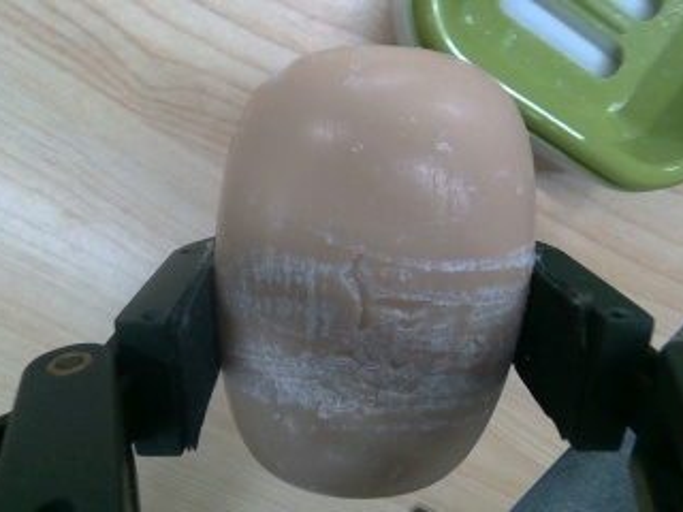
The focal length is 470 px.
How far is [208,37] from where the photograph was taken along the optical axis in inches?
5.36

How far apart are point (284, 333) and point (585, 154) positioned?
0.322 ft

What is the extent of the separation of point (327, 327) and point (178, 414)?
2.6 centimetres

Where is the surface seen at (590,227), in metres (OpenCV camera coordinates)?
(0.088, -0.010, 0.165)

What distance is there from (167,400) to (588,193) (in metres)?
0.152

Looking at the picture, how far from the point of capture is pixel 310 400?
2.71 inches

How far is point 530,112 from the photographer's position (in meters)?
0.115

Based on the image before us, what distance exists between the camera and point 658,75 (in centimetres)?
13.9

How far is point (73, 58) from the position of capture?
13.6cm

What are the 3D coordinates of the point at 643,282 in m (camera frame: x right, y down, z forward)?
(0.112, 0.010, 0.172)

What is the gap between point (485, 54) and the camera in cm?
12.8

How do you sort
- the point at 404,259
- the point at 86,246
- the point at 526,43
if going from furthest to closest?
the point at 86,246
the point at 526,43
the point at 404,259

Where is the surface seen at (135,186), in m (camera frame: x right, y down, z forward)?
(-0.067, -0.023, 0.151)

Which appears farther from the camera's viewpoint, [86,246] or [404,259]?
[86,246]

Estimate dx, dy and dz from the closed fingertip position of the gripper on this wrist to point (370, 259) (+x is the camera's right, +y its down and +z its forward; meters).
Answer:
(-0.004, -0.006, -0.053)

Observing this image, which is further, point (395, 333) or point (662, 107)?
point (662, 107)

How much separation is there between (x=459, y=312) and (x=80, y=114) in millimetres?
135

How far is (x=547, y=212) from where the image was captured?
6.39 inches

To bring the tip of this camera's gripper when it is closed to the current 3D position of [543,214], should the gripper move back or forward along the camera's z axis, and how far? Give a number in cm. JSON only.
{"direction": "forward", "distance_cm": 5.0}

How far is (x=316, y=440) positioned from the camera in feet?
0.235

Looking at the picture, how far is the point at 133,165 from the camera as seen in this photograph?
148 mm

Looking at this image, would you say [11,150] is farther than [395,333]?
Yes

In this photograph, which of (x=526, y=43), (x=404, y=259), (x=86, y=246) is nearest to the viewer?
(x=404, y=259)

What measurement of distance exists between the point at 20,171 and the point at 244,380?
0.410 ft

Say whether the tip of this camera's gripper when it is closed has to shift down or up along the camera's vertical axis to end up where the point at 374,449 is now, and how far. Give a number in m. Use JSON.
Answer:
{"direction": "down", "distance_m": 0.024}

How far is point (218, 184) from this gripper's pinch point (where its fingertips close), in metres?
0.069

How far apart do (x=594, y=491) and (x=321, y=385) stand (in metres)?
1.166
